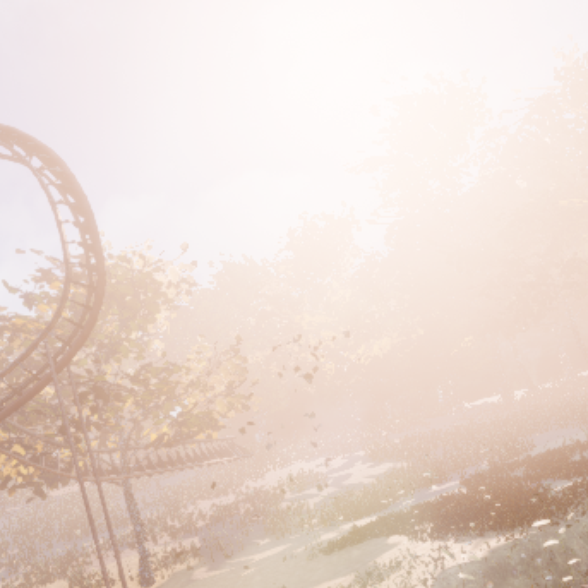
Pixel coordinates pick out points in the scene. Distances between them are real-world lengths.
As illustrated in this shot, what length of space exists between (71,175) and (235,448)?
27414 millimetres

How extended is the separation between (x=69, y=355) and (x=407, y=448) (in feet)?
113

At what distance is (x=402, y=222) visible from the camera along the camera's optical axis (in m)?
60.3

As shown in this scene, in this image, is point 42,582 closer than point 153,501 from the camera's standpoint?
Yes

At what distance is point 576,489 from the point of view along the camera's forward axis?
17819 millimetres

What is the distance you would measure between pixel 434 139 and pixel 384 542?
52.1 metres

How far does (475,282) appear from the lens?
62.9 metres

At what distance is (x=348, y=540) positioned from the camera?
2358 centimetres

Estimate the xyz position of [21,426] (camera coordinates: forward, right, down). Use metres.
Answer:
(30.25, -14.77, 7.36)

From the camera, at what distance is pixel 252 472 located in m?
62.8

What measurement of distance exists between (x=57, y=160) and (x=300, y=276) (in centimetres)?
4223

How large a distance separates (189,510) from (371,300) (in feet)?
96.9

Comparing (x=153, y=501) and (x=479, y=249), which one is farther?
(x=479, y=249)

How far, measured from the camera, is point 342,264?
6655 cm

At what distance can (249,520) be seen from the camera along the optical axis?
125ft

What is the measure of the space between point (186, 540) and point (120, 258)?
20.5 metres

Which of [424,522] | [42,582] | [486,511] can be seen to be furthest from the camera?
[42,582]

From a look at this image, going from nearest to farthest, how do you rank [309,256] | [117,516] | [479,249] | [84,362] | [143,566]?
1. [143,566]
2. [84,362]
3. [117,516]
4. [479,249]
5. [309,256]

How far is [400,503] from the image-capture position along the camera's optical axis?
32130mm

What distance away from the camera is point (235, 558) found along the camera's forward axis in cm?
3148

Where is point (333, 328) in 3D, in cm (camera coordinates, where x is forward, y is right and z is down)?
(5860, 438, 393)

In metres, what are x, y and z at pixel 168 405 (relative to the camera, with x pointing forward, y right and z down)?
(32.79, -7.40, 6.82)

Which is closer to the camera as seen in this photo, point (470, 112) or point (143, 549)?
point (143, 549)
